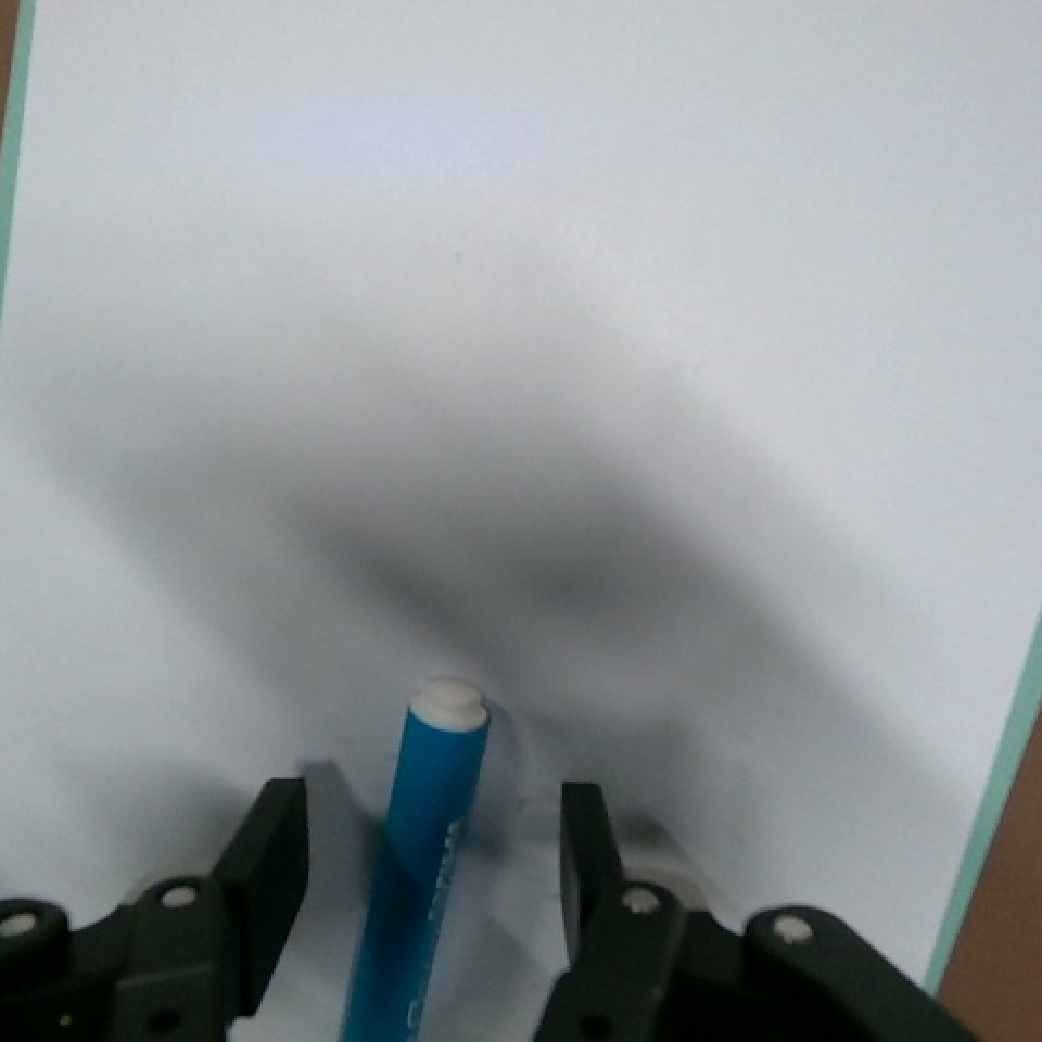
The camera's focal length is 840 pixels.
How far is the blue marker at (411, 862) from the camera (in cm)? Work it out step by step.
True span ≈ 1.4 cm
Edges: (381, 856), (449, 870)
Span in pixels = √((449 − 381)² + (870 − 856)²) = 69 px
Depth = focal length × true span ÷ span in pixels = 840 × 1.4 ÷ 69 = 17.0 cm
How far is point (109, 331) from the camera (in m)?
0.165
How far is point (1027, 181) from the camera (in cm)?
15.1
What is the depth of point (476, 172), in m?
0.157
